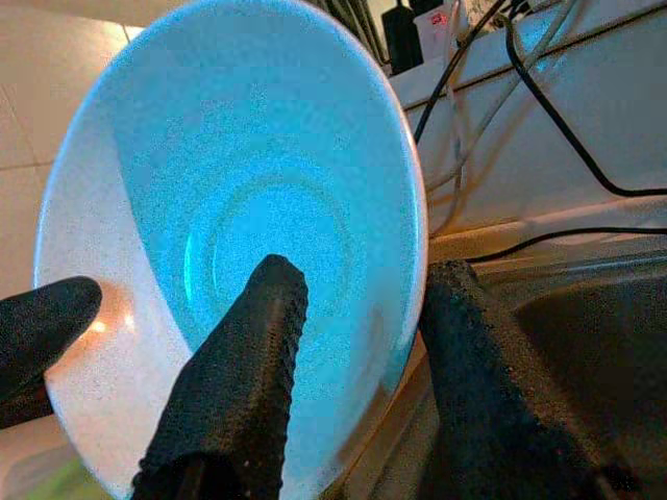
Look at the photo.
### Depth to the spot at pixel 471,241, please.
19.4 inches

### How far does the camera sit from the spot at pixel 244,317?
2.9 inches

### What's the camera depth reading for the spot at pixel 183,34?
5.4 inches

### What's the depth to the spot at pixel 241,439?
2.2 inches

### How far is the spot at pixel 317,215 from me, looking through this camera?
6.2 inches

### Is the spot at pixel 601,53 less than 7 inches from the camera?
No

